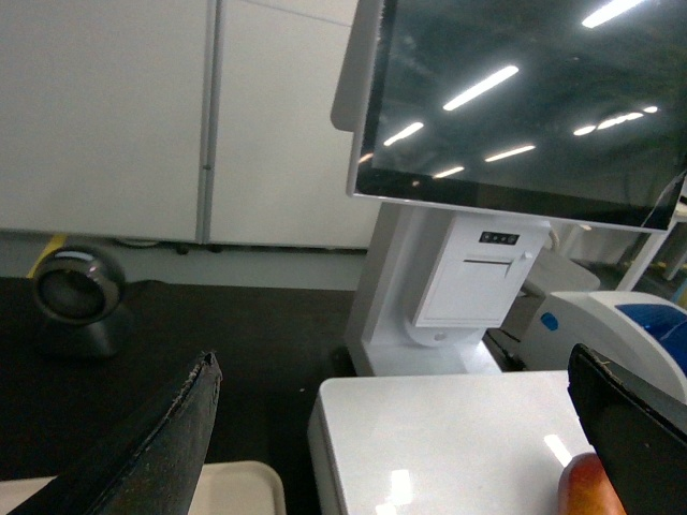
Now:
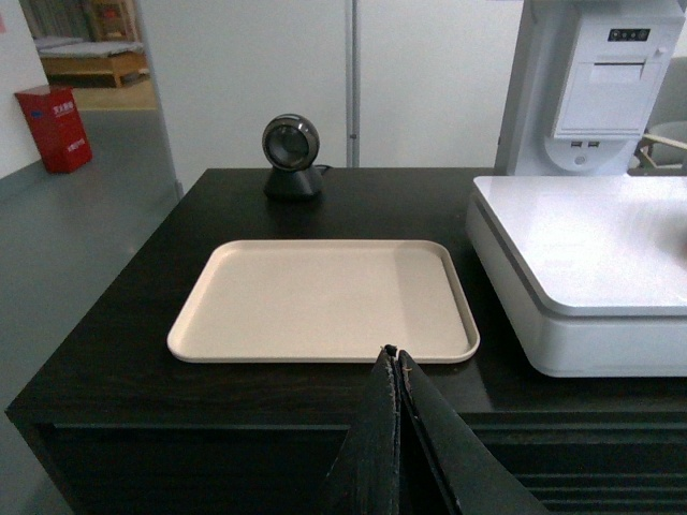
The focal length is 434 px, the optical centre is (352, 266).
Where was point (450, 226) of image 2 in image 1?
[290, 415]
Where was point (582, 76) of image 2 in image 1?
[450, 271]
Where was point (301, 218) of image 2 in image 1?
[87, 400]
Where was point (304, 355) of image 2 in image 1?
out of view
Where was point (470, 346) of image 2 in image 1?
out of view
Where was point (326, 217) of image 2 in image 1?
[127, 396]
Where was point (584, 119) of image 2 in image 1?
[448, 310]
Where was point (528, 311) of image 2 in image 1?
out of view
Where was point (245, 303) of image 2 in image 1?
out of view
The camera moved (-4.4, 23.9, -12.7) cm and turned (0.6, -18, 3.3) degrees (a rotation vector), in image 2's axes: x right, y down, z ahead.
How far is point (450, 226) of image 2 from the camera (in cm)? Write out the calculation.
Same point in image 1: (290, 415)
Lens distortion: small
Without the rotation = (290, 415) rotated by (-0.6, 18, -3.3) degrees = (436, 421)
Disparity in y = 421 - 226 = 195 px
Pixels from centre = 421 - 266 = 155 px
Depth = (focal length × move down - pixels from centre × move ahead) / disparity = (434 × 23.9 - 155 × (-12.7)) / 195 = (10372.6 - (-1968.5)) / 195 = 12341.1 / 195 = 63.3 cm
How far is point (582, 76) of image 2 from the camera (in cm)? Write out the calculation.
Same point in image 1: (450, 271)
Lens distortion: small
Without the rotation = (450, 271) rotated by (-0.6, 18, -3.3) degrees = (610, 266)
Disparity in y = 266 - 76 = 190 px
Pixels from centre = 266 - 266 = 0 px
Depth = (focal length × move down - pixels from centre × move ahead) / disparity = (434 × 23.9 - 0 × (-12.7)) / 190 = (10372.6 - 0) / 190 = 10372.6 / 190 = 54.6 cm
